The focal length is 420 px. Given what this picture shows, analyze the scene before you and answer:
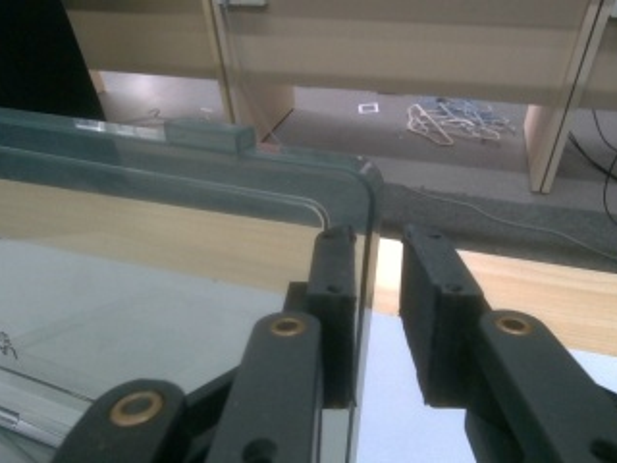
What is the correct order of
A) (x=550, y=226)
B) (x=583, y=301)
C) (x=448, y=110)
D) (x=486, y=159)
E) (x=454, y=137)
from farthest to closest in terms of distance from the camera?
(x=448, y=110) → (x=454, y=137) → (x=486, y=159) → (x=550, y=226) → (x=583, y=301)

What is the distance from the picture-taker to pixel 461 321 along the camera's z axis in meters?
0.076

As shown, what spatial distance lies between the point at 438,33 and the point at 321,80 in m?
0.439

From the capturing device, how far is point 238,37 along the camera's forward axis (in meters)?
1.527

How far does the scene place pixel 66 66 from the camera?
1179 millimetres

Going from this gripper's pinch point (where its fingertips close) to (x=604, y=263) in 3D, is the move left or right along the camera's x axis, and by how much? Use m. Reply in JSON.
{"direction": "right", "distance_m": 0.883}

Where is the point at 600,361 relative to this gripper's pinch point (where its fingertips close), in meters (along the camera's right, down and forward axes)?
(0.148, 0.067, 0.113)

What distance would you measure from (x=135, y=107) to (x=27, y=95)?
4.114 ft

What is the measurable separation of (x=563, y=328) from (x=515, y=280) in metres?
0.049

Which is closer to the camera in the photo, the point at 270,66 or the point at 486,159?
the point at 270,66

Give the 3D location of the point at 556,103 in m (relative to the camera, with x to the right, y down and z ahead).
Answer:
(0.814, -0.422, 1.313)

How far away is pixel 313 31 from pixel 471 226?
2.804 ft

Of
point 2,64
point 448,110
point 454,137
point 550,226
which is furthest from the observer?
point 448,110

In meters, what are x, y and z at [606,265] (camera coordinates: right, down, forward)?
(0.904, 0.102, 1.199)

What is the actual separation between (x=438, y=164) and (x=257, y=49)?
0.841m

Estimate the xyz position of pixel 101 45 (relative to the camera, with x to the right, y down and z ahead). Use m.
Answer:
(-0.810, -0.733, 1.707)

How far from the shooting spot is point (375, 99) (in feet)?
7.531

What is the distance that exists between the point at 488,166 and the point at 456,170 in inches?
5.66

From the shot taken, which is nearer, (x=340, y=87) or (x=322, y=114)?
(x=340, y=87)

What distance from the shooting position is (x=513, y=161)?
1698mm

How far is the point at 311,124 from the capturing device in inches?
81.92

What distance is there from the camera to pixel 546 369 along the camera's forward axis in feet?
0.189

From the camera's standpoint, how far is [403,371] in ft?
0.764

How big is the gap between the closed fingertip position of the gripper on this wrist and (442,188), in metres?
1.560

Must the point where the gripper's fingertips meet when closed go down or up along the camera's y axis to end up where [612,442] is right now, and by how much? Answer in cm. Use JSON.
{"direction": "down", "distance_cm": 1.8}

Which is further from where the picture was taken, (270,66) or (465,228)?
(270,66)

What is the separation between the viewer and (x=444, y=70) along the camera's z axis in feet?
4.504
